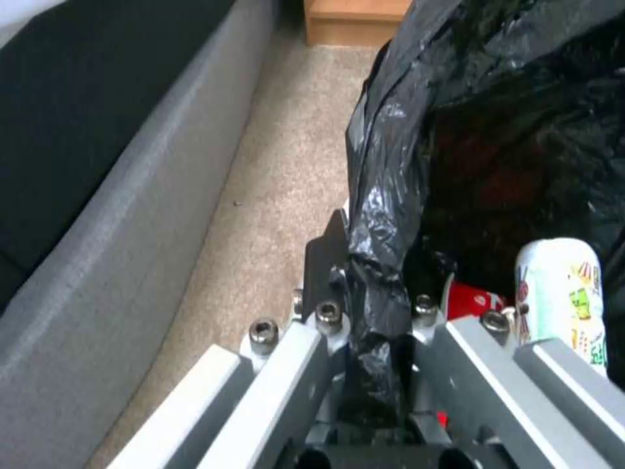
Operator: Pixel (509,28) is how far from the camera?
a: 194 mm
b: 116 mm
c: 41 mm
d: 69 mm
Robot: b
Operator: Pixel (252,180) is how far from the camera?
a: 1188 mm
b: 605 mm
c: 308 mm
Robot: b
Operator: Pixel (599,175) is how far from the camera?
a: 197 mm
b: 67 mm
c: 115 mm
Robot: a
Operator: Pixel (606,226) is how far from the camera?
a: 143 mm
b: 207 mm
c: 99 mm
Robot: b
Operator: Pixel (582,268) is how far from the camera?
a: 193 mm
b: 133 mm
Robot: a
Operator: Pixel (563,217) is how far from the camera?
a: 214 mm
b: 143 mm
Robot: a
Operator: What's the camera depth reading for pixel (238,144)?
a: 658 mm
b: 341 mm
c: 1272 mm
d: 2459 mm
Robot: a
